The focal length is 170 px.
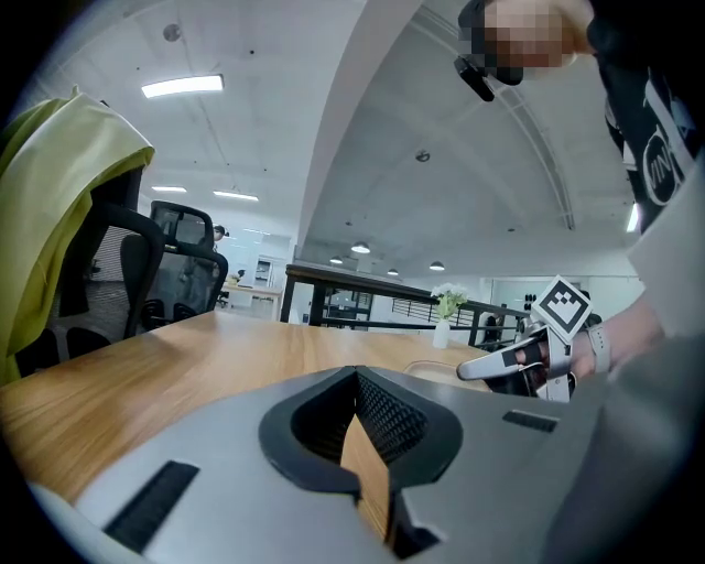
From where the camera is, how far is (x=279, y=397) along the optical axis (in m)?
0.066

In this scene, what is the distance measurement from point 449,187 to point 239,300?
5.749m

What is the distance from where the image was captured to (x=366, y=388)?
0.288 ft

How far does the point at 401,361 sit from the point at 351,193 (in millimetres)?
3972

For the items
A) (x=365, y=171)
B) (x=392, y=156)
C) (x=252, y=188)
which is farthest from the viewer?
(x=252, y=188)

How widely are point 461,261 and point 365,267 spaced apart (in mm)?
3788

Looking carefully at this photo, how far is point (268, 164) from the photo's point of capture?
3243 millimetres

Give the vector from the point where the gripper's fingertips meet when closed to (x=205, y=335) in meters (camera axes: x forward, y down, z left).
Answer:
(0.240, 0.089, 0.399)

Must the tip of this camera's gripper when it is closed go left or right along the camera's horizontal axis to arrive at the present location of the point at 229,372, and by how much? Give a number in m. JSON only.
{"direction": "left", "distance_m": 0.229}

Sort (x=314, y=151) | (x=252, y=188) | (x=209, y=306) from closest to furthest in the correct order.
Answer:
(x=209, y=306), (x=314, y=151), (x=252, y=188)

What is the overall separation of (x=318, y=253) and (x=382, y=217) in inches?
123.52

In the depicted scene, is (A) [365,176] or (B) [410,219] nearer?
(A) [365,176]

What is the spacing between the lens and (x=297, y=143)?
2672 mm

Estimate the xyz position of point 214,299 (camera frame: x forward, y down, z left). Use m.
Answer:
(0.618, 0.073, 0.611)

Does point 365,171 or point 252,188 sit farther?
point 252,188

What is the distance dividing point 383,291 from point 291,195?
4740mm

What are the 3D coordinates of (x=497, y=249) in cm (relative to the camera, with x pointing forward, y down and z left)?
(416.5, -104.5, -458.9)

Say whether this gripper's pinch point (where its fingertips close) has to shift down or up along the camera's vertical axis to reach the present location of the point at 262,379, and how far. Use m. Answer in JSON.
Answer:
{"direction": "down", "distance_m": 0.122}

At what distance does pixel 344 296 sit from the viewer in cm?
810.6

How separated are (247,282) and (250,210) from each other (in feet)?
7.870

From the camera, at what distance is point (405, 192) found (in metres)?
3.271

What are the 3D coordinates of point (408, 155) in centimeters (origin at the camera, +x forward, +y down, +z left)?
(237.5, -219.8, -98.6)

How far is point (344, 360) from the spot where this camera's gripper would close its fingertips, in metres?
0.332

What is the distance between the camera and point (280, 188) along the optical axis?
4120mm

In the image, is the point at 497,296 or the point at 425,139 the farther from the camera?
the point at 497,296

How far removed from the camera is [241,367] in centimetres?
27.1

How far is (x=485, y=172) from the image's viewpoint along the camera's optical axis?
2150 mm
